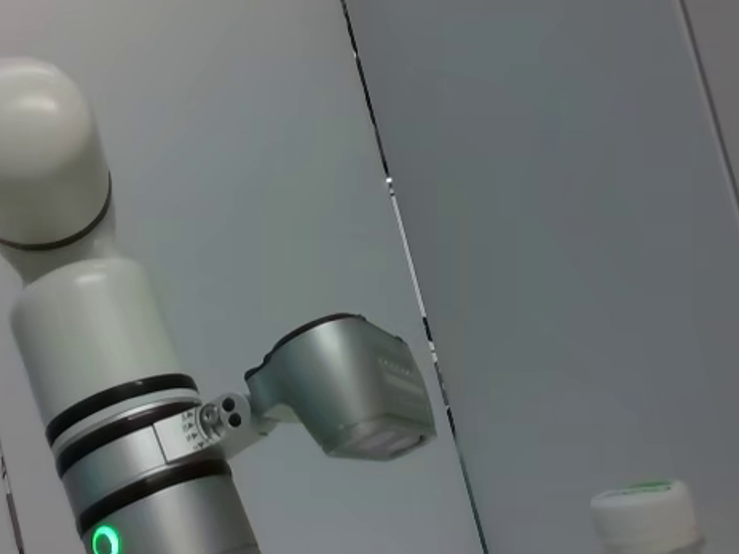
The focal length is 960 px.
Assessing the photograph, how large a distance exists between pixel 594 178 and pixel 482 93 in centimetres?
14.5

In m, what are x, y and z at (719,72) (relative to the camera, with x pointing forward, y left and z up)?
(0.591, -0.209, 0.122)

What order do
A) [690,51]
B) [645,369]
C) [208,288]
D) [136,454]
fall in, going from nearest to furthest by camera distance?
[136,454]
[690,51]
[645,369]
[208,288]

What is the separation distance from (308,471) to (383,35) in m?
0.415

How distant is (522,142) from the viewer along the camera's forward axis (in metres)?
0.769

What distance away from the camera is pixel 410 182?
36.56 inches

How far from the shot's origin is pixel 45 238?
15.57 inches

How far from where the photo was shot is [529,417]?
830mm

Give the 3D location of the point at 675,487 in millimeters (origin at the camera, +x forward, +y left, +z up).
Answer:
(314, -98, -68)

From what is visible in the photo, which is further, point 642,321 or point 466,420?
point 466,420

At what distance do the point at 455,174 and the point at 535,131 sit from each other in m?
0.121

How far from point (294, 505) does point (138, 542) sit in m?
0.535

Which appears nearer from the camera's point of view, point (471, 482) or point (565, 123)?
point (565, 123)

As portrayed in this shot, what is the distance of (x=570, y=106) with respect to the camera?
711 mm

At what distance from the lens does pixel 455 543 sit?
924 mm

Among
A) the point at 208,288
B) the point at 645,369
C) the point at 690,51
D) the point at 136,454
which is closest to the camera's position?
the point at 136,454

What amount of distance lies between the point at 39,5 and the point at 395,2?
318mm

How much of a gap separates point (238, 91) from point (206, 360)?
258mm

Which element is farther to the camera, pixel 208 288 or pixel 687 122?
pixel 208 288

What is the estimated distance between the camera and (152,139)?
0.877m

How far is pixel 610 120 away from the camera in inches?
26.65

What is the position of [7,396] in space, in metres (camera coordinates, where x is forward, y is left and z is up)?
(0.785, 0.296, -0.098)

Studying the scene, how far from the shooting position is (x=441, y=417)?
3.082ft
